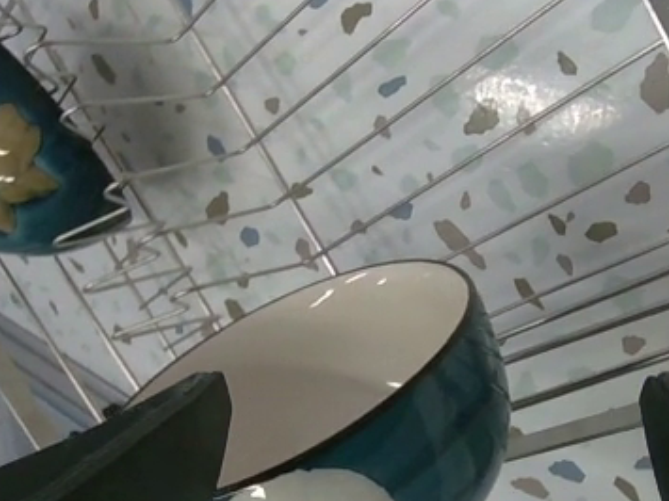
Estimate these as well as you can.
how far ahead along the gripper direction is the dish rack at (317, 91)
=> Still 20.8 cm.
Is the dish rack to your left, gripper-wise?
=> yep
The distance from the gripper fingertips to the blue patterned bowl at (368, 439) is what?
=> It measures 1.9 cm.
